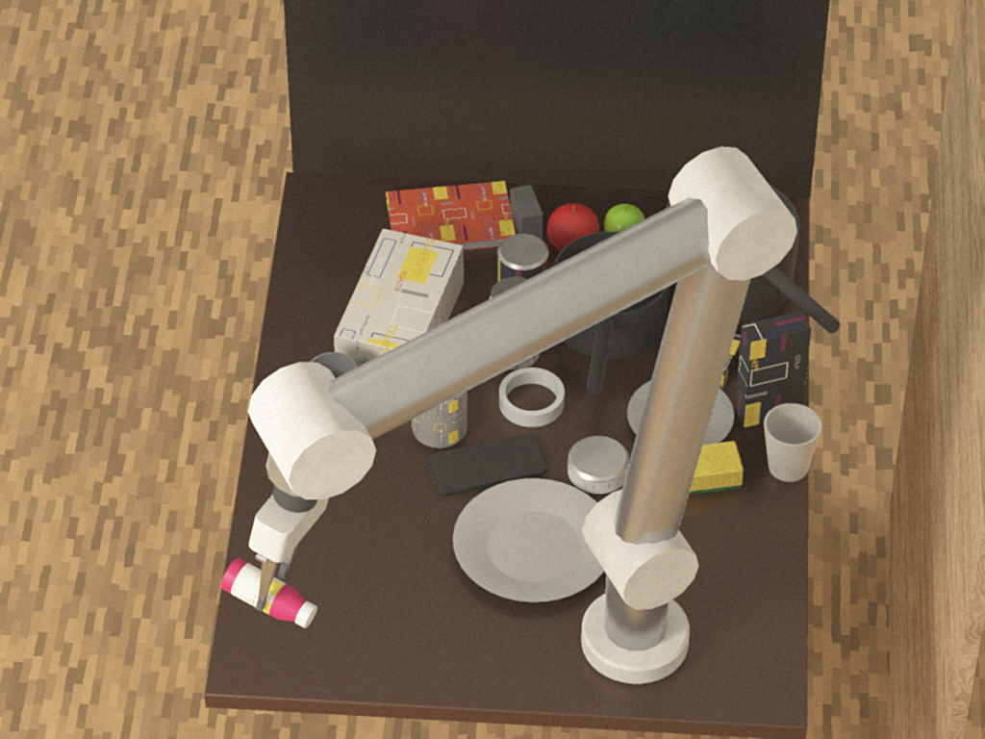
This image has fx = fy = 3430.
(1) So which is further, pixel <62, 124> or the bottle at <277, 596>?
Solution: Pixel <62, 124>.
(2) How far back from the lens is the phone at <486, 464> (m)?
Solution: 4.82 metres.
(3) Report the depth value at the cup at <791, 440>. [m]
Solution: 4.83 metres.
